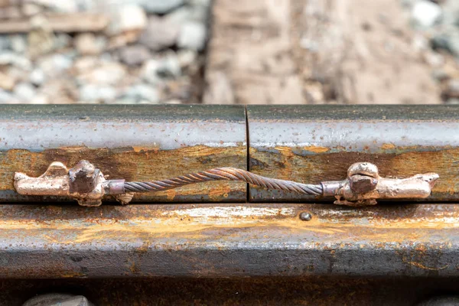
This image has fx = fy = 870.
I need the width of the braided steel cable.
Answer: 6 mm
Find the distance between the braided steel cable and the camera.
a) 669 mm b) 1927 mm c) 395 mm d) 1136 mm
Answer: c
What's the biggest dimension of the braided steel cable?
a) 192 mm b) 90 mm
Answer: b
